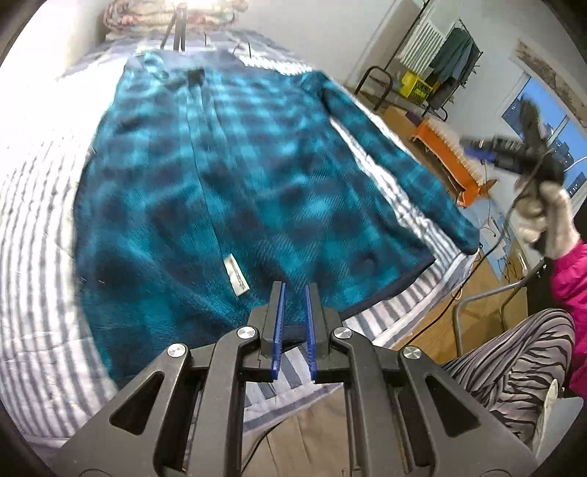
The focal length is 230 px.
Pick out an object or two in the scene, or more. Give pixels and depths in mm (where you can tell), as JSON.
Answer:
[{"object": "white label", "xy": [234, 275], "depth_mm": 164}, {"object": "teal plaid jacket", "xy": [234, 175], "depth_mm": 211}, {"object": "striped bed", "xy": [40, 279]}]

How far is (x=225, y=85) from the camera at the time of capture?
364 millimetres

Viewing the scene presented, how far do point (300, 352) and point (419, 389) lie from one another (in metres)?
0.132

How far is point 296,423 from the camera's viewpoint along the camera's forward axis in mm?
279

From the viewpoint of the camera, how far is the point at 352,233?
242 mm

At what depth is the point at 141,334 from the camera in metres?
0.111

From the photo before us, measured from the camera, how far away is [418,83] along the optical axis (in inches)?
76.23

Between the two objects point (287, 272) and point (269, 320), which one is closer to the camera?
point (269, 320)

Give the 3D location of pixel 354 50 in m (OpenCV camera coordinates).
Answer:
(0.691, -2.095, 1.826)

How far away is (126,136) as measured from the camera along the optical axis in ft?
0.613

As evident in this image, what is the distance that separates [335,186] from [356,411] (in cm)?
25.7

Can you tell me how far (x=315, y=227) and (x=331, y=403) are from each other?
0.302 metres

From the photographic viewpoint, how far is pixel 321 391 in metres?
0.156

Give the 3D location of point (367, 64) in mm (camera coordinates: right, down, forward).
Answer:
(907, -2092, 2058)

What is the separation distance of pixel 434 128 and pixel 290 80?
5.866 feet

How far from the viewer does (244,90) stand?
14.76 inches

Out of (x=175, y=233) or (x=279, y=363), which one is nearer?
(x=279, y=363)

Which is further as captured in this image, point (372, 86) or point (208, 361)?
point (372, 86)
